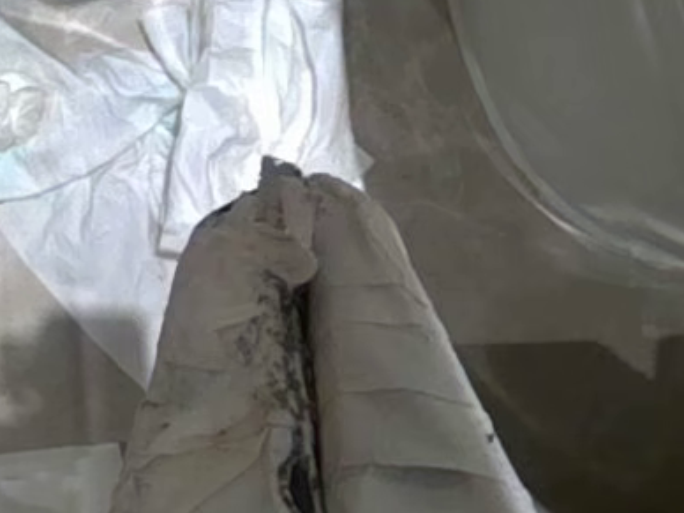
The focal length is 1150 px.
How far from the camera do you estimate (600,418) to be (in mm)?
616

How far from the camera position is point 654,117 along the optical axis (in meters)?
0.593

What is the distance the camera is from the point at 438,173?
0.625 metres

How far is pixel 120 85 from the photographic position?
59.2 cm

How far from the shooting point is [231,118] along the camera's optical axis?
23.47 inches

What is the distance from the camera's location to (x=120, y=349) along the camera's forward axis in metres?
0.599

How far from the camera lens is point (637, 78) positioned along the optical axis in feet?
1.923

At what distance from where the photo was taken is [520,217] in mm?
631

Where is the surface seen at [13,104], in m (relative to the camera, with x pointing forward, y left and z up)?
(0.578, 0.171, 0.078)

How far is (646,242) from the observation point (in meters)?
0.633

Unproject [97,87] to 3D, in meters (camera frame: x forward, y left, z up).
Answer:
(0.587, 0.128, 0.087)

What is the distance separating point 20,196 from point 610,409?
0.328 m

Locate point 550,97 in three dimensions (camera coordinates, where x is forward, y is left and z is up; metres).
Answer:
(0.613, -0.104, 0.080)
